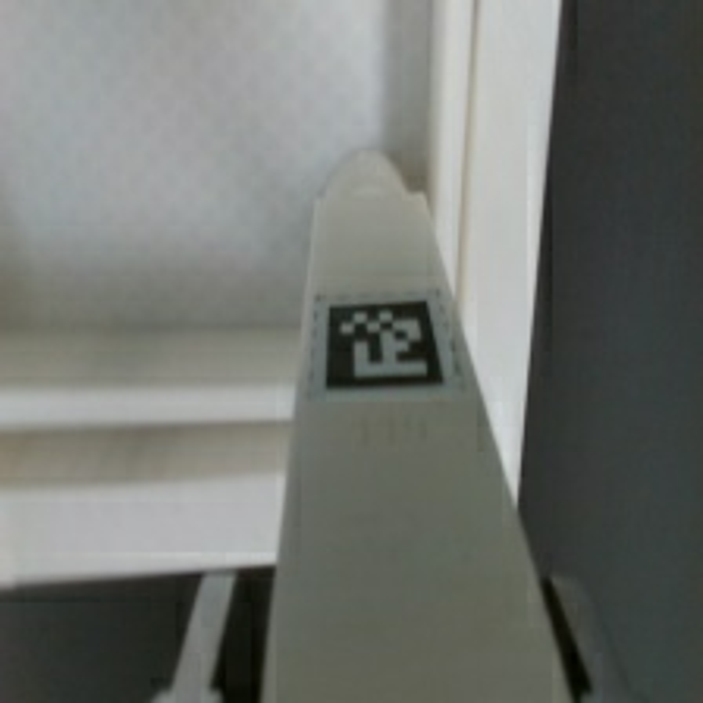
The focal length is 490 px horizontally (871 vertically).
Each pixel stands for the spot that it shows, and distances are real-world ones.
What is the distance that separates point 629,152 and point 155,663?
0.716 feet

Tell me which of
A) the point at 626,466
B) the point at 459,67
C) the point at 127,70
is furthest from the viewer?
the point at 626,466

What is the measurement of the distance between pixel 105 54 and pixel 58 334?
0.192ft

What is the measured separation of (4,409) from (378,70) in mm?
138

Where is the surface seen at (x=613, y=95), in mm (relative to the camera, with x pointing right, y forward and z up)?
(83, 161, 46)

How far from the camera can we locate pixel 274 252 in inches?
6.65

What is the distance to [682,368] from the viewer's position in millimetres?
186

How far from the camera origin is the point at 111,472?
0.164 meters

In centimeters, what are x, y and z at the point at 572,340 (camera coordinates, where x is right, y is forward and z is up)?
(7.9, 18.2, 0.1)

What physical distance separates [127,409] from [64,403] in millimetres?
21

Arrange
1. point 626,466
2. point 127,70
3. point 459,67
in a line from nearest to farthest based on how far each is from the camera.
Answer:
1. point 459,67
2. point 127,70
3. point 626,466

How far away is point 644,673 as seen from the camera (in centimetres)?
22.4

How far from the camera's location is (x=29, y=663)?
0.708ft

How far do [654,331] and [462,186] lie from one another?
92 mm

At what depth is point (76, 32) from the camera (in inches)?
6.01

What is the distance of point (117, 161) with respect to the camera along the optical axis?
16.2cm

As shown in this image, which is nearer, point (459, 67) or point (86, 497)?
point (459, 67)

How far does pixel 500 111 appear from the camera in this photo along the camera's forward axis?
0.132 meters

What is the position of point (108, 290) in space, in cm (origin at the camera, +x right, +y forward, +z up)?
(-8.6, 17.2, 1.1)

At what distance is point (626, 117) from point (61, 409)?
7.63 inches

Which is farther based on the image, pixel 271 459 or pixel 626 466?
pixel 626 466

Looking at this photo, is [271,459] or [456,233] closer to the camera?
[456,233]

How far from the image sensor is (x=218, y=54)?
0.154 metres
